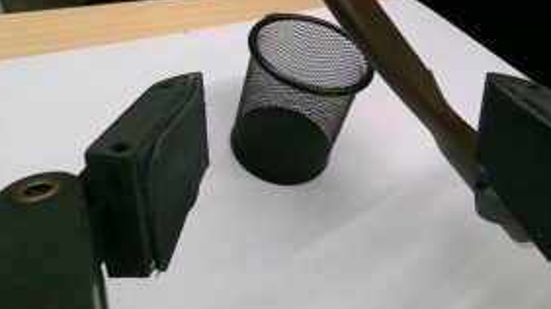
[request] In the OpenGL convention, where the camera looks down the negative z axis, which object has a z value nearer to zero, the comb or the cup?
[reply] the comb
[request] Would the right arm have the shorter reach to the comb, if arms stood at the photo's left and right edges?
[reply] yes
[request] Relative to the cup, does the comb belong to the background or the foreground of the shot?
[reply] the foreground
